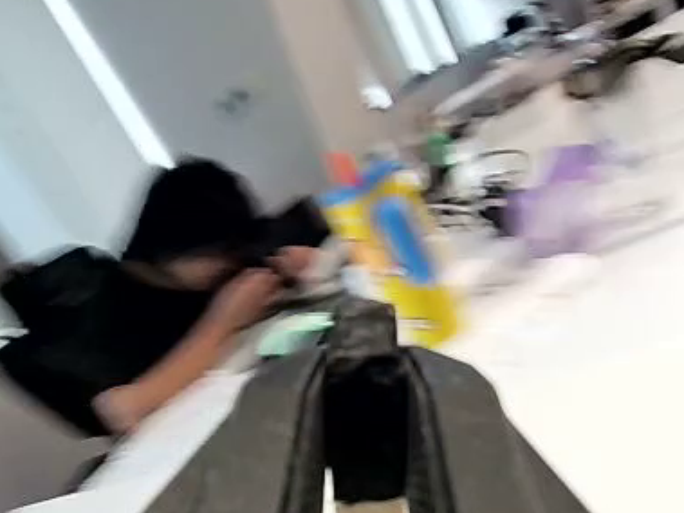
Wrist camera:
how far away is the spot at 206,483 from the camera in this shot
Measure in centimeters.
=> 6.0 centimeters
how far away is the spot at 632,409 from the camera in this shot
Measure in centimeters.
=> 35.9 centimeters
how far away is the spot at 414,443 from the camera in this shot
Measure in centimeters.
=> 7.7 centimeters
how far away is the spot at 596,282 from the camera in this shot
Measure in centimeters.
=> 55.2 centimeters
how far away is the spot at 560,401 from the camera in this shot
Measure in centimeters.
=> 40.9 centimeters
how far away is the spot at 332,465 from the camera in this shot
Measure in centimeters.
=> 9.0 centimeters
